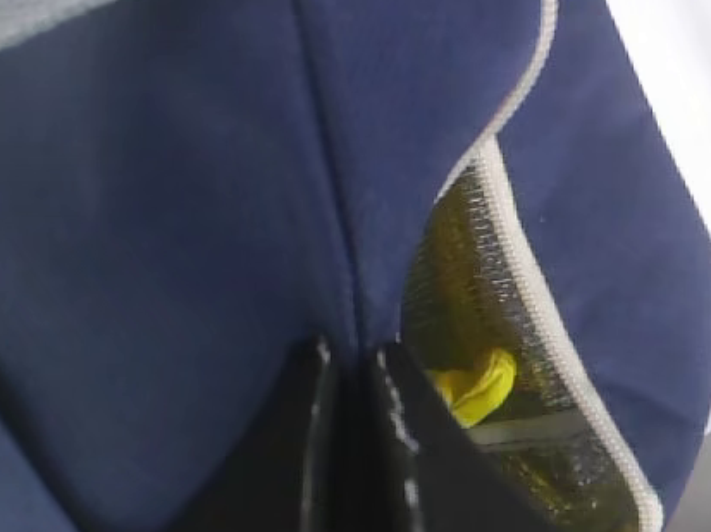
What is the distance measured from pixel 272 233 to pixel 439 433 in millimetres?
33

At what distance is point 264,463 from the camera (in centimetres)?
8.6

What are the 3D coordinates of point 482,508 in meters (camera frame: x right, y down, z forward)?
(0.011, 0.022, 0.079)

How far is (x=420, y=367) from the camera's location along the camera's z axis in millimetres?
108

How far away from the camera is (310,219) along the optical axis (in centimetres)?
10.5

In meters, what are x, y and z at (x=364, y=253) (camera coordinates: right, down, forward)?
(0.001, -0.002, 0.105)

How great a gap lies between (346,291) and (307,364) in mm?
10

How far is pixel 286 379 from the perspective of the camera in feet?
0.34

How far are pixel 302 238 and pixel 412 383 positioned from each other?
0.073ft

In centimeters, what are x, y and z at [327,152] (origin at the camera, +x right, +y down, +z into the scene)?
(-0.3, -1.4, 10.5)

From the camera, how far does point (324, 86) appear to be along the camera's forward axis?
0.10m

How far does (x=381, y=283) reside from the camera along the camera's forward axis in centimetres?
10.8

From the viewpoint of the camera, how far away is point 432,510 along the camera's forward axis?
7.9cm

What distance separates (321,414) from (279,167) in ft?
0.10

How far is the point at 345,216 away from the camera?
105 millimetres

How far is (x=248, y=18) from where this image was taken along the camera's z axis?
105 mm

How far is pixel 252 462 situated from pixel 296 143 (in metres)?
0.04
